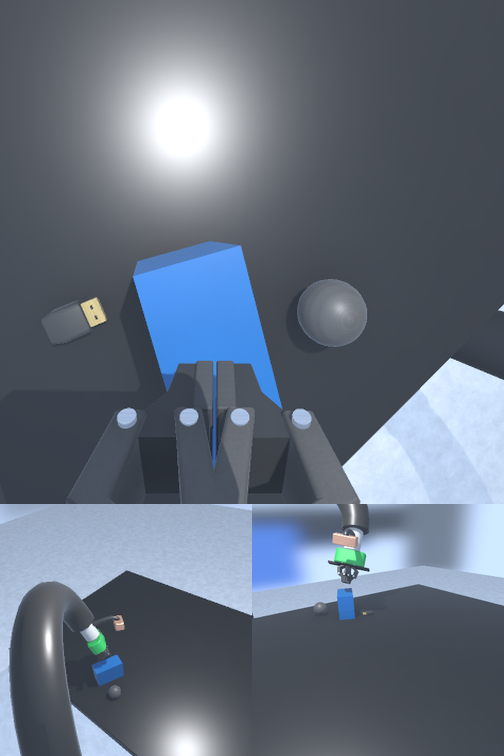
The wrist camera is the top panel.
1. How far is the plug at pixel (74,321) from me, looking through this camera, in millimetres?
Roughly 169mm.
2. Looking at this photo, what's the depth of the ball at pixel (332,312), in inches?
Roughly 7.3in from the viewpoint.
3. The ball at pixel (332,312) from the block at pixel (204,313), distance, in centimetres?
Roughly 8.3cm in a straight line.
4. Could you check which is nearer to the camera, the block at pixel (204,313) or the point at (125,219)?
the block at pixel (204,313)
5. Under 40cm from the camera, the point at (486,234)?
Yes
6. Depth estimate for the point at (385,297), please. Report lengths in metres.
Looks like 0.241m.
